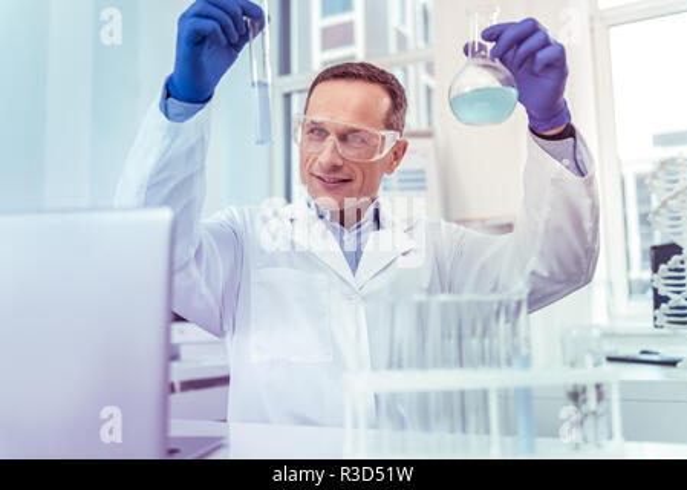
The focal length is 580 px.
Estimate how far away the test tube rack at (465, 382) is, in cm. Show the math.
Endpoints: (344, 403), (620, 399)
Actual size: about 28.6 cm
Size in the image = sqrt((620 - 344)^2 + (403 - 399)^2) = 276 px
Distance from the camera = focal length * actual size / size in the image = 580 * 28.6 / 276 = 60.1 cm
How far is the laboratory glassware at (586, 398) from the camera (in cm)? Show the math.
Endpoints: (584, 326), (584, 445)
Actual size: about 13.1 cm
Size in the image = 445 - 326 = 119 px
Distance from the camera = focal length * actual size / size in the image = 580 * 13.1 / 119 = 63.8 cm
